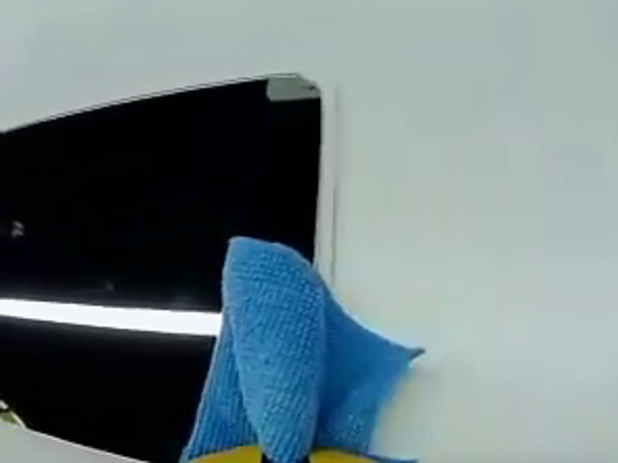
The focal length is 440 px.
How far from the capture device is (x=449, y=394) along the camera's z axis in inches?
5.10

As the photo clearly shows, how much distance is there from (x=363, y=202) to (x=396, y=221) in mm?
14

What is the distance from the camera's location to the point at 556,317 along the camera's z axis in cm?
13.2

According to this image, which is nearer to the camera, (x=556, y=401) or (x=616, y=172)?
(x=556, y=401)

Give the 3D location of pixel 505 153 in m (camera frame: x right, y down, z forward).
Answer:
(0.077, -0.031, 0.159)

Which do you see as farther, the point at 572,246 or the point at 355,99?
the point at 355,99

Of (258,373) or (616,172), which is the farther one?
(616,172)

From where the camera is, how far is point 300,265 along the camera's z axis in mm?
126

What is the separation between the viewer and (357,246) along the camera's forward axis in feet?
0.507

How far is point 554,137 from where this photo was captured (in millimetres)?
158

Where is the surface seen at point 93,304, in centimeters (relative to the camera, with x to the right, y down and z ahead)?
(-8.6, 2.9, 16.0)

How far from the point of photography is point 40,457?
0.462 ft

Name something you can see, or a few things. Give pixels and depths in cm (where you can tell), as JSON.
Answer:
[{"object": "blue cleaning cloth", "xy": [290, 350], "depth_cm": 11.1}, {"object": "big white table", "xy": [572, 57], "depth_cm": 17.2}, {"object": "dark rectangular mirror", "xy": [122, 256]}]

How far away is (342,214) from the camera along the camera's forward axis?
16.0 cm

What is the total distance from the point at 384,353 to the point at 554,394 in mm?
63

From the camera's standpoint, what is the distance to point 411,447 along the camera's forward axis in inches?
4.92

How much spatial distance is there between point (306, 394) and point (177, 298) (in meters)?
0.070

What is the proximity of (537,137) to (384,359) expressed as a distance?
0.110 m
